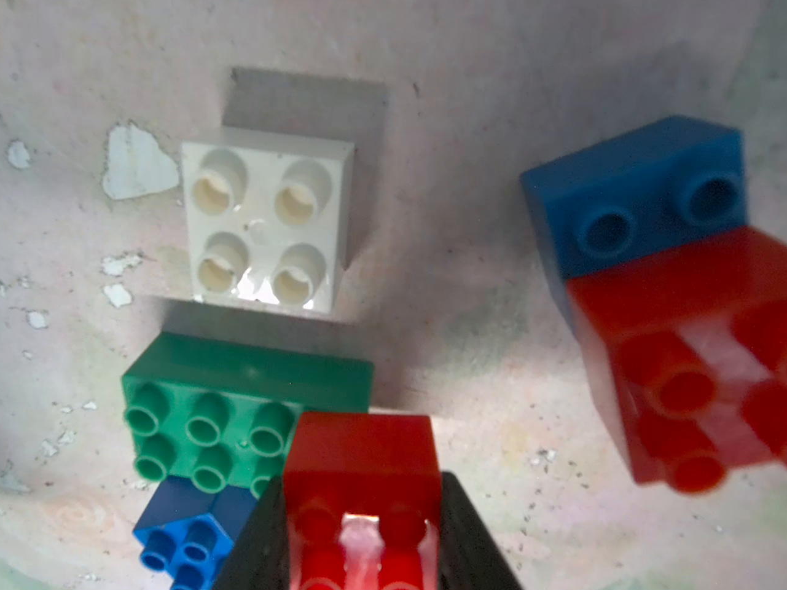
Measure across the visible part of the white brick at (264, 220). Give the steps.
Real size ≈ 3.3 cm
Edges: (185, 211), (340, 229)
Apparent size = √((340 − 185)² + (229 − 211)²) = 156 px
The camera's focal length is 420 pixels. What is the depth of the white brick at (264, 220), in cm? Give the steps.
Distance from the camera = focal length × real size / apparent size = 420 × 3.3 / 156 = 8.9 cm
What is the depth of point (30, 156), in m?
0.108
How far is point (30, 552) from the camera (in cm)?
18.0
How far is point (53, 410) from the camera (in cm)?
14.4
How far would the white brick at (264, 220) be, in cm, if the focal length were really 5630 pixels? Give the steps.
Distance from the camera = focal length × real size / apparent size = 5630 × 3.3 / 156 = 119.1 cm
